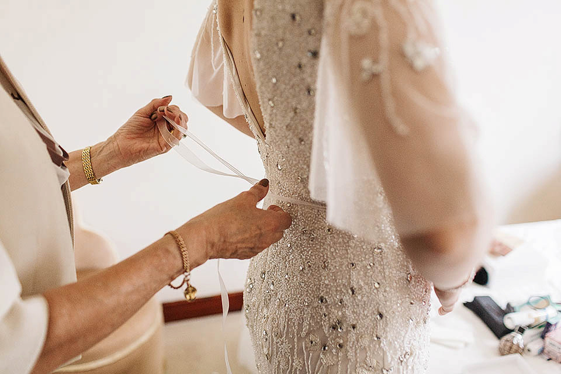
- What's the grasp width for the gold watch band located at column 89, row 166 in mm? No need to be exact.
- 13 millimetres
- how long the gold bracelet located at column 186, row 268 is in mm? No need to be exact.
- 80 millimetres
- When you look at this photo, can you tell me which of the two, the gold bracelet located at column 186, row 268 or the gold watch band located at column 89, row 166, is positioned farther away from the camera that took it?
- the gold watch band
